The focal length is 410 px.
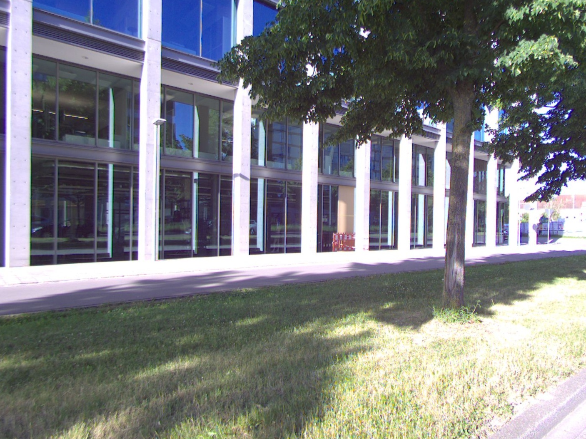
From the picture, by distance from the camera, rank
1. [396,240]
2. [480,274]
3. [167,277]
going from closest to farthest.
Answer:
[167,277]
[480,274]
[396,240]

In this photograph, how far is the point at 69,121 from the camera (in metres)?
25.5

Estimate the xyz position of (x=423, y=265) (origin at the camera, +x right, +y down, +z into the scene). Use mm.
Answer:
(4662, 1589, 14738)

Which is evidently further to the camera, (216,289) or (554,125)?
(554,125)

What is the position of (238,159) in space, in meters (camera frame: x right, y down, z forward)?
(-2.15, -2.29, 16.42)

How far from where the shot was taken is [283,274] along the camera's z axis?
37.6 ft

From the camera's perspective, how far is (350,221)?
23.4m

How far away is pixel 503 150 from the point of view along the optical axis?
14.8 meters

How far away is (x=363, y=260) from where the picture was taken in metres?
15.8

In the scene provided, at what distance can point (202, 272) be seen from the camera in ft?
37.5

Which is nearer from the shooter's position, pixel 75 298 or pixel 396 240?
pixel 75 298

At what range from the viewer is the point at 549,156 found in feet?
44.4

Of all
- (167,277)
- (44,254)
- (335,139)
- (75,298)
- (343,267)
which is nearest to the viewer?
(75,298)

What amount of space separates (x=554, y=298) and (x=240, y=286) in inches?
251

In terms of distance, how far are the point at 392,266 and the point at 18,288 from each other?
35.0ft

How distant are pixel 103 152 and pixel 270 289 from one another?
30.0ft

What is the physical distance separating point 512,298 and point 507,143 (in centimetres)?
784

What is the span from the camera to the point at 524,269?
13643 mm

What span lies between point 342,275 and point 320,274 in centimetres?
62

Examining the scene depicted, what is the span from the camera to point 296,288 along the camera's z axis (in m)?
9.02

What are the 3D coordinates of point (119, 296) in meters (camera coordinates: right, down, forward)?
(-3.33, 1.43, 7.96)

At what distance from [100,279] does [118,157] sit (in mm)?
6596
